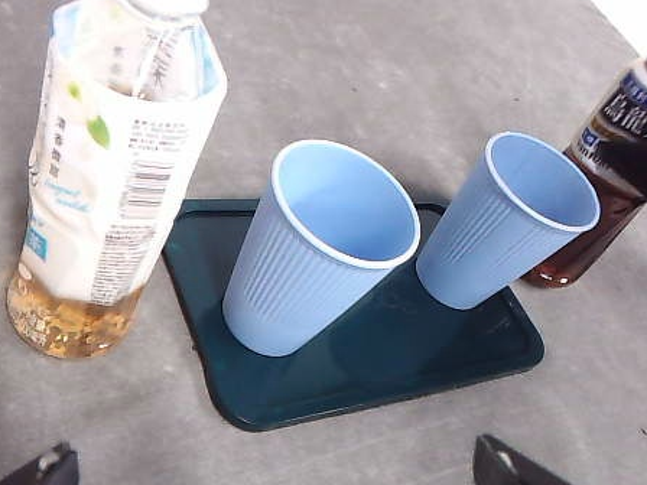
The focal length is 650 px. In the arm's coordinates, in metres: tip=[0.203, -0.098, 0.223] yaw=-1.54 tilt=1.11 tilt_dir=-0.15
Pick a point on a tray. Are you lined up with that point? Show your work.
Tray: pixel (383, 364)
Spot straight below the gripper: below the picture
Offset right in the picture ≈ 0.149 m
Offset up in the picture ≈ 0.198 m
Picture right, in the arm's axes = (cos(yaw), sin(yaw)) = (cos(-1.54), sin(-1.54)) = (0.031, -1.000)
Picture up, in the arm's axes = (-sin(yaw), cos(yaw)) = (1.000, 0.031)
Move = offset right × picture right + offset up × picture up = 0.149 × (0.031, -1.000) + 0.198 × (1.000, 0.031) = (0.203, -0.143) m
Goal = tip + move = (0.203, -0.098) + (0.203, -0.143) = (0.406, -0.241) m
Distance to move = √(0.203² + (-0.143)²) = 0.248 m
Lined up (within 0.02 m)? 0.248 ≥ 0.02, so no
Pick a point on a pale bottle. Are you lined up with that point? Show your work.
Pale bottle: pixel (117, 171)
Spot straight below the gripper: below the picture
Offset right in the picture ≈ -0.044 m
Offset up in the picture ≈ 0.138 m
Picture right, in the arm's axes = (cos(yaw), sin(yaw)) = (cos(-1.54), sin(-1.54)) = (0.031, -1.000)
Picture up, in the arm's axes = (-sin(yaw), cos(yaw)) = (1.000, 0.031)
Move = offset right × picture right + offset up × picture up = -0.044 × (0.031, -1.000) + 0.138 × (1.000, 0.031) = (0.137, 0.048) m
Goal = tip + move = (0.203, -0.098) + (0.137, 0.048) = (0.340, -0.050) m
Distance to move = √(0.137² + 0.048²) = 0.145 m
Lined up (within 0.02 m)? 0.145 ≥ 0.02, so no
